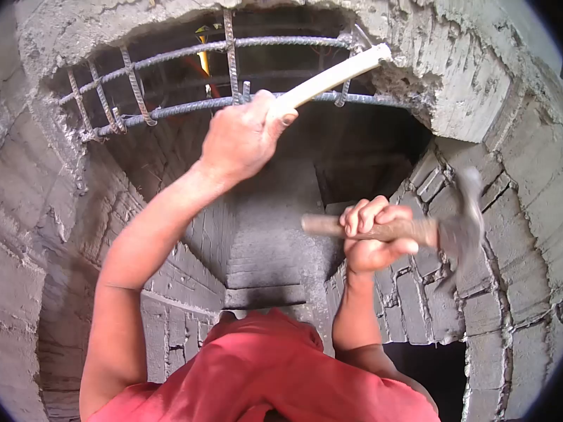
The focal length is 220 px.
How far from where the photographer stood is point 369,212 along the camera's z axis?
25.9 centimetres

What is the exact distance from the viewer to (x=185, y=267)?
92.9 cm

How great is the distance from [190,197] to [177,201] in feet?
0.065

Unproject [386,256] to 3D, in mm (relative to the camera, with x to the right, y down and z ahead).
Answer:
(126, 54, 232)

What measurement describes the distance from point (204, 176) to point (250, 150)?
0.067m

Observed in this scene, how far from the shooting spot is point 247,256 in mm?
2414

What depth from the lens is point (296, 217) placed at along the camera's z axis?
3054mm

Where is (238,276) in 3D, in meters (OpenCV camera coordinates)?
(-0.400, 0.630, 1.969)

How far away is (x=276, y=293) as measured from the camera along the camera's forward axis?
169.7cm

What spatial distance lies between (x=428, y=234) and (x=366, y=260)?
0.089 metres

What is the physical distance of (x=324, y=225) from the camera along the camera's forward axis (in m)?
0.357

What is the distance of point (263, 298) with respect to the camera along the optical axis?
1668mm

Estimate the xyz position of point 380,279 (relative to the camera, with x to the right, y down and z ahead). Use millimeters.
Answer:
(625, 428, 1197)

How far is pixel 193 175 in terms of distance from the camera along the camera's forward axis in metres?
0.256

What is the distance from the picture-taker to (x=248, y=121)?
0.734 feet
